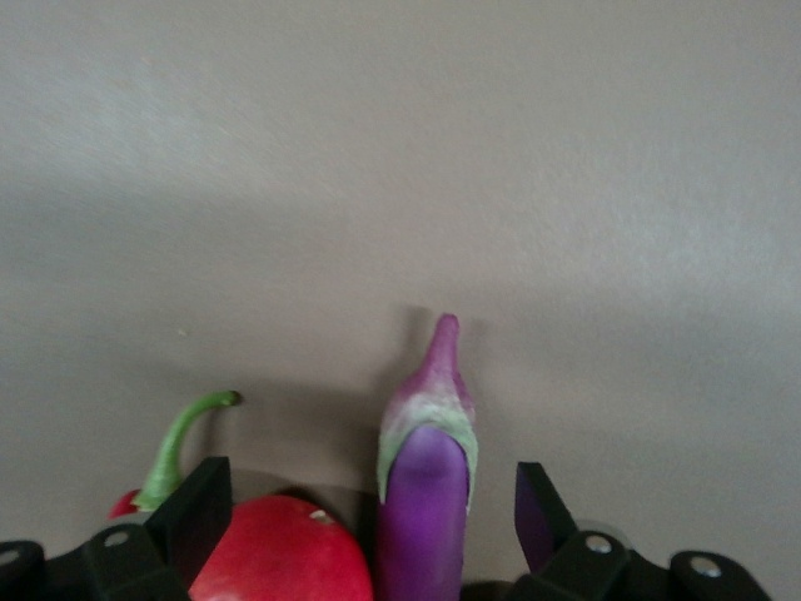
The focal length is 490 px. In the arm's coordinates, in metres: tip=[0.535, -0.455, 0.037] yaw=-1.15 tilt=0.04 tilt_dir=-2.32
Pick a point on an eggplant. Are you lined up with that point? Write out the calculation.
Eggplant: pixel (424, 525)
Going straight down, the gripper lands at: (375, 475)
Gap right in the picture ≈ 0.016 m
Gap up in the picture ≈ -0.015 m
Picture right, in the arm's axes = (cos(yaw), sin(yaw)) = (cos(-1.15), sin(-1.15)) = (0.408, -0.913)
Picture up, in the arm's axes = (-sin(yaw), cos(yaw)) = (0.913, 0.408)
Move = gap right · picture right + gap up · picture up = 0.016 · (0.408, -0.913) + (-0.015) · (0.913, 0.408) = (-0.007, -0.021) m
New position = tip + move = (0.535, -0.455) + (-0.007, -0.021) = (0.528, -0.476) m
Distance to move = √((-0.007)² + (-0.021)²) = 0.022 m
Lined up (within 0.02 m)? 0.022 ≥ 0.02, so no
